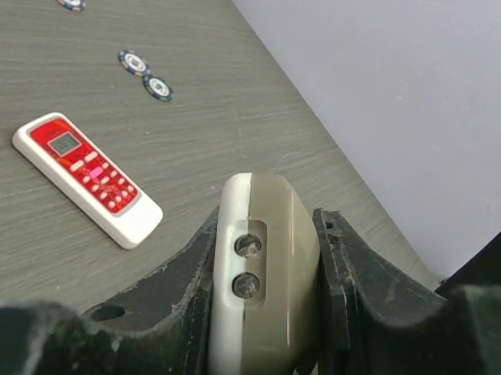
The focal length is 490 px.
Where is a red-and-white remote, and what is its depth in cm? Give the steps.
Pixel: (51, 142)
Edges: (29, 122), (148, 233)
Size in pixels = √((148 - 29)² + (233 - 122)²) = 163 px
Physical size ≈ 13.3 cm
Depth = focal length · physical size / size in pixels = 490 · 13.3 / 163 = 40.0 cm
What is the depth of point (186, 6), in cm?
77.6
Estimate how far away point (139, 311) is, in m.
0.07
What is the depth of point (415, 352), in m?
0.04
